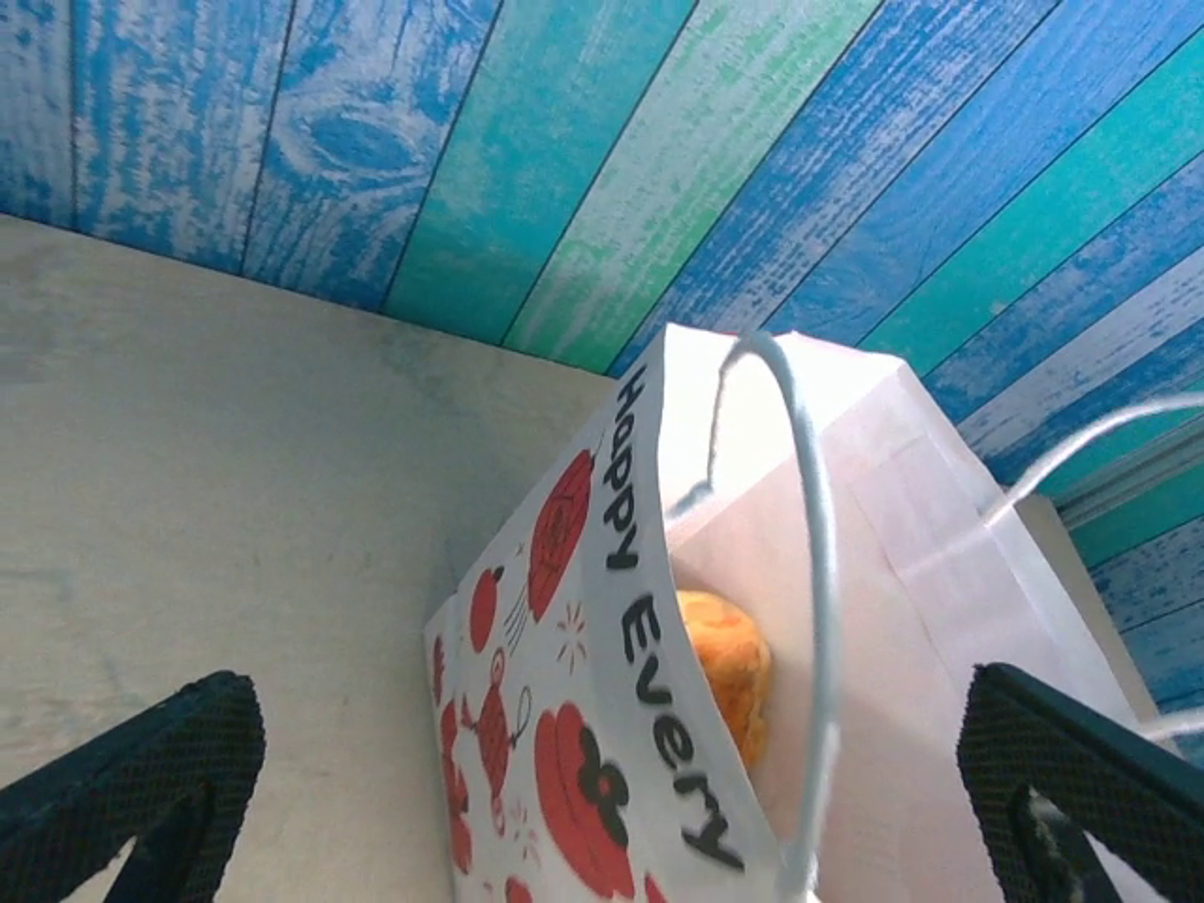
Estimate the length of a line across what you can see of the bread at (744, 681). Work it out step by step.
Real size ≈ 6.8 cm
Edges: (708, 594), (766, 734)
Size in the image = √((766 - 708)² + (734 - 594)²) = 152 px
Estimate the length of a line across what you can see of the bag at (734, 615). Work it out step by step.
Real size ≈ 27.9 cm
Edges: (435, 615), (1077, 615)
Size in the image = 1077 - 435 = 642 px
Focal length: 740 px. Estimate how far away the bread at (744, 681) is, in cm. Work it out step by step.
Depth = focal length · real size / size in the image = 740 · 6.8 / 152 = 33.1 cm
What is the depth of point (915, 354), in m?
0.658
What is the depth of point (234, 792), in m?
0.090
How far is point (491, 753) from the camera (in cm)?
27.5
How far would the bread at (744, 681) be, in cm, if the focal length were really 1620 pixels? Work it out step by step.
Depth = focal length · real size / size in the image = 1620 · 6.8 / 152 = 72.5 cm
